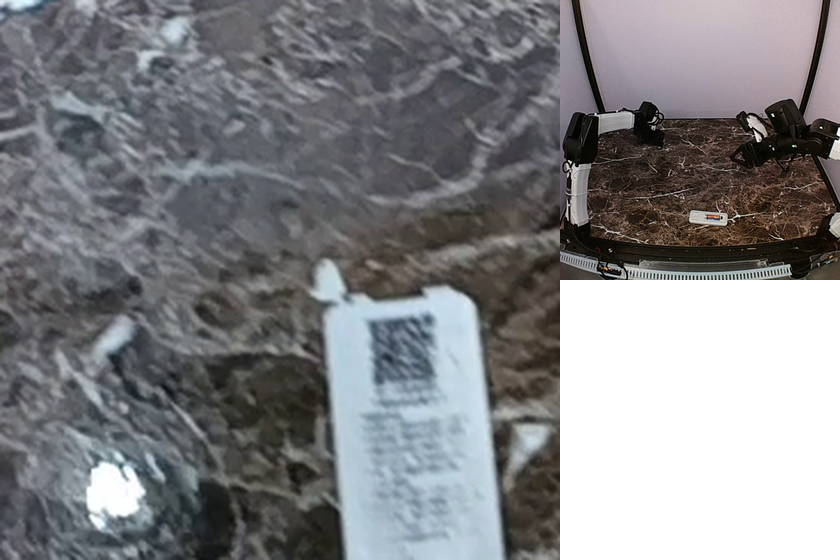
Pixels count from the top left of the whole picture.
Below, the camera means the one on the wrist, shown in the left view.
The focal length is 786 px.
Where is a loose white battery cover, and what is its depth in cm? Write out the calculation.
Location: (414, 476)
Endpoints: (337, 480), (493, 463)
Size in pixels = √((493 - 337)² + (480 - 463)²) = 157 px
Real size ≈ 2.4 cm
Depth = focal length × real size / size in pixels = 786 × 2.4 / 157 = 12.0 cm
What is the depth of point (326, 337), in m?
0.13
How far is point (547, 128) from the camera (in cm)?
12.8
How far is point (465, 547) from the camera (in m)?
0.12
